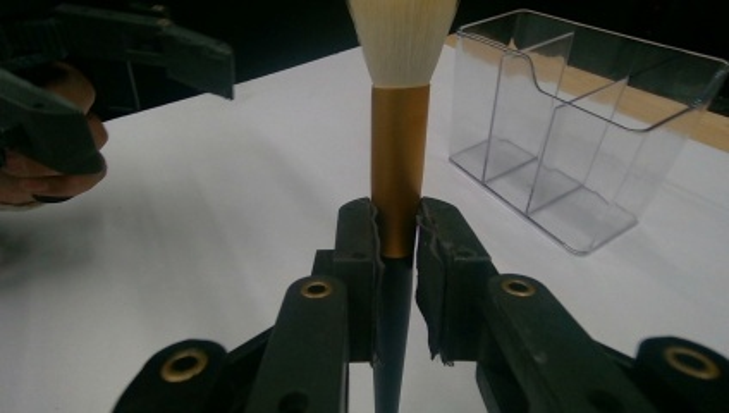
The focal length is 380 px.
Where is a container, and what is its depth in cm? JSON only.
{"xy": [575, 157], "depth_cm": 19.6}
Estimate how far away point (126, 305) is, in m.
0.219
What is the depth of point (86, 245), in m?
0.258
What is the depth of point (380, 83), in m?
0.082
